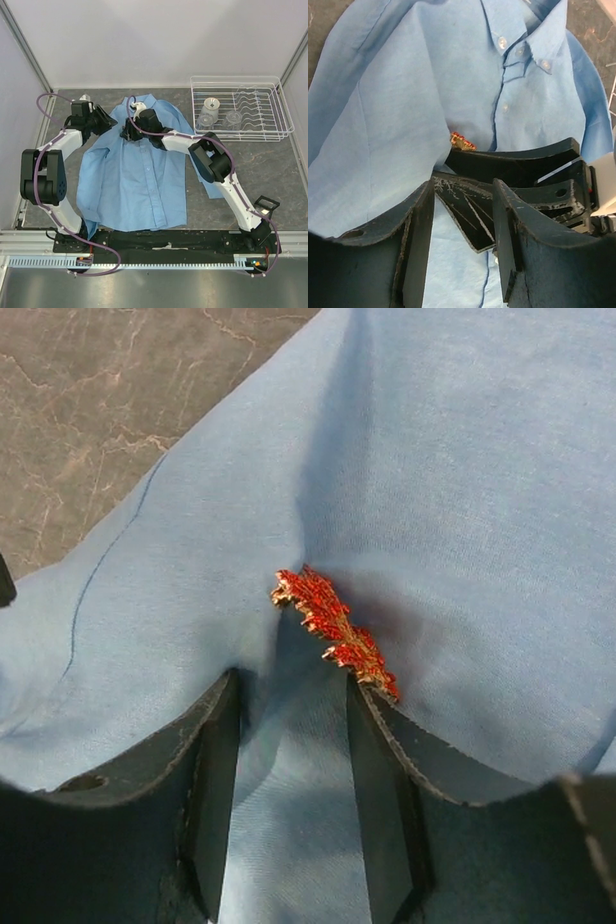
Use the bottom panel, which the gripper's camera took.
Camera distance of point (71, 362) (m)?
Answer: 0.266
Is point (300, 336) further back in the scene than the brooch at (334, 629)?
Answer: yes
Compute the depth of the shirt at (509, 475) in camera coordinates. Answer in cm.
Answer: 13.7
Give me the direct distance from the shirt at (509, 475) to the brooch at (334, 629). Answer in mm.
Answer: 64
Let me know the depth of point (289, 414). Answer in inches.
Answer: 6.2
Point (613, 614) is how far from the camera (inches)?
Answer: 4.8
